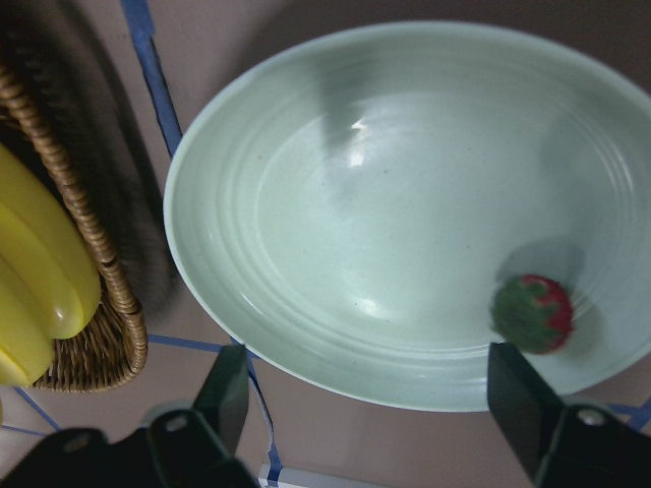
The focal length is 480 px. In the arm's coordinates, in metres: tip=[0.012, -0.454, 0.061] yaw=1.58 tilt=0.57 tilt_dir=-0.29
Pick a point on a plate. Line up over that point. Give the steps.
Plate: at (388, 170)
Spot straight below the gripper: (387, 245)
Gap right in the image ≈ -0.002 m
Gap up in the image ≈ 0.038 m
Image right, in the arm's axes = (cos(yaw), sin(yaw)) = (cos(1.58), sin(1.58)) = (-0.009, 1.000)
Image up, in the arm's axes = (-sin(yaw), cos(yaw)) = (-1.000, -0.009)
Move = gap right * image right + gap up * image up = -0.002 * (-0.009, 1.000) + 0.038 * (-1.000, -0.009) = (-0.038, -0.002) m
Goal = tip + move = (0.012, -0.454) + (-0.038, -0.002) = (-0.026, -0.456) m
Length of the move = sqrt((-0.038)^2 + (-0.002)^2) = 0.038 m
Lined up before moving (within 0.02 m)? 0.038 >= 0.02, so no
